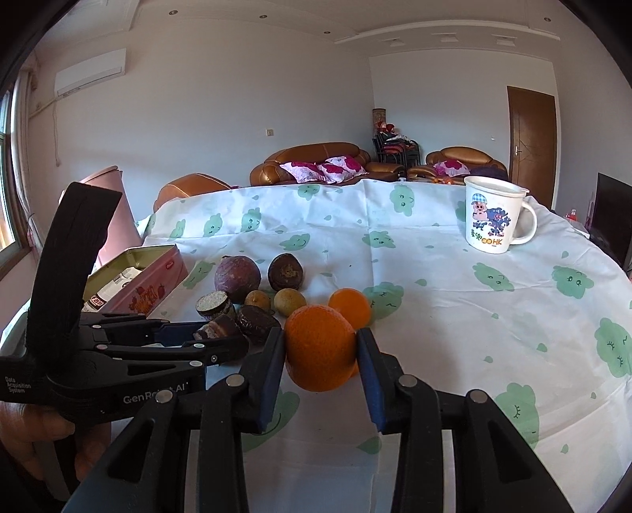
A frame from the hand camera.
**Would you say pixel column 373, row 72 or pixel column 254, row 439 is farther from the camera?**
pixel column 373, row 72

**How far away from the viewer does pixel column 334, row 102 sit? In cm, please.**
318

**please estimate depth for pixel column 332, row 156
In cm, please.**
308

